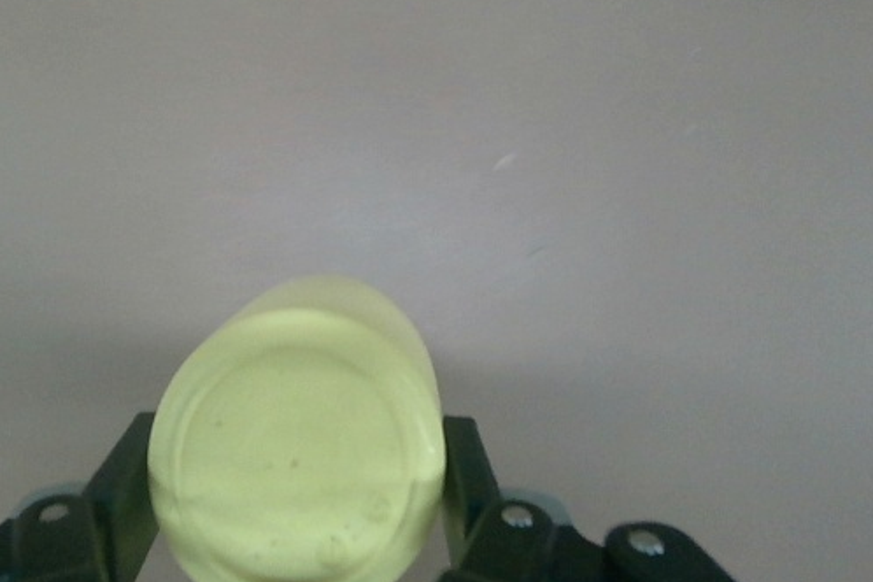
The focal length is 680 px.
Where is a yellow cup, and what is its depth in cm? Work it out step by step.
Position in the image: (298, 444)
Edges: (149, 447), (442, 447)
Apparent size = 442 − 149 = 293 px
Physical size ≈ 5.3 cm
Depth = focal length × physical size ÷ apparent size = 680 × 5.3 ÷ 293 = 12.3 cm
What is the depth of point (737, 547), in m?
0.298
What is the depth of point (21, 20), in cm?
33.8
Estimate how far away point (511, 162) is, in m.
0.325
